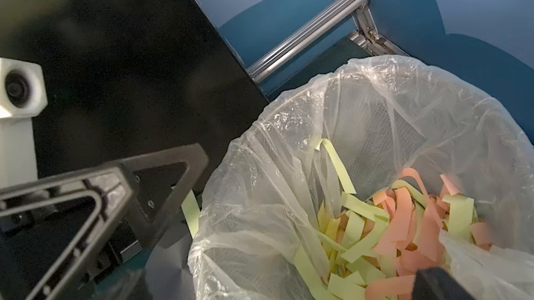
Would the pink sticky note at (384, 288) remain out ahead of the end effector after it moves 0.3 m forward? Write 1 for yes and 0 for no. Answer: 0
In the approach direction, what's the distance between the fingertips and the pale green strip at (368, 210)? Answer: Roughly 24.9 cm
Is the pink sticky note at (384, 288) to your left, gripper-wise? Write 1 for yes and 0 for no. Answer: 0
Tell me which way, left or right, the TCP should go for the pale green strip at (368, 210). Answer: Right
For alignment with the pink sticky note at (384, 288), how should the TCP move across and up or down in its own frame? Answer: Right 11.3 cm, down 22.1 cm
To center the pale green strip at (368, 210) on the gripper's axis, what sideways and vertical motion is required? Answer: Right 11.4 cm, down 20.0 cm
